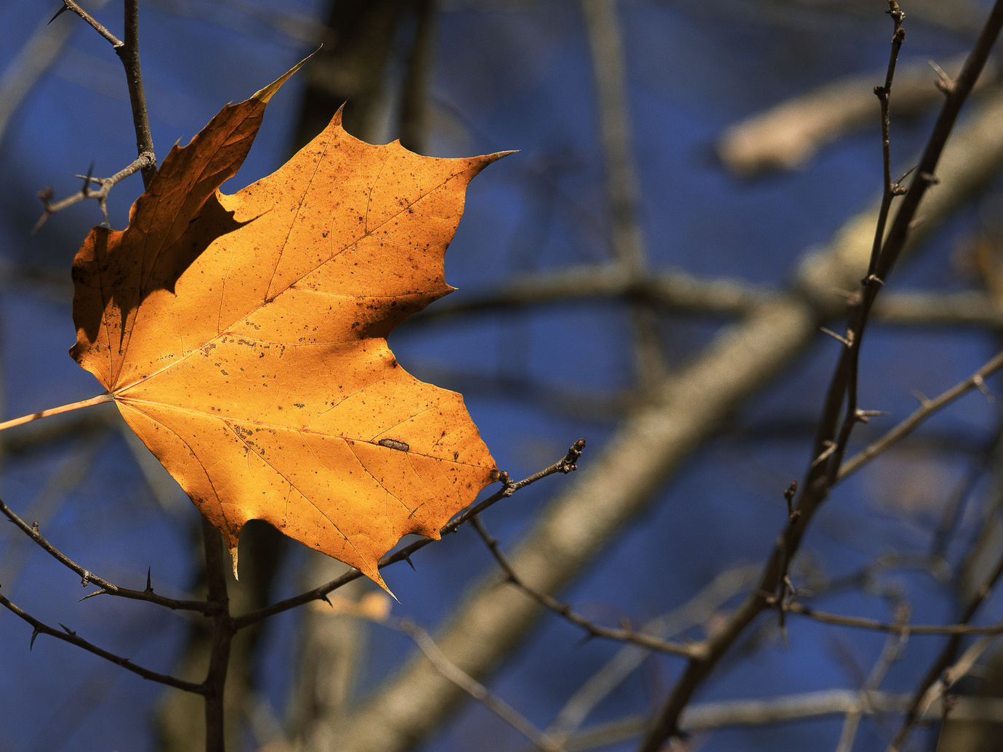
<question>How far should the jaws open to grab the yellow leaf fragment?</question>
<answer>Around 4.6 inches.</answer>
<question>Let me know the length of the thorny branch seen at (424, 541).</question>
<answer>Around 3.7 inches.</answer>
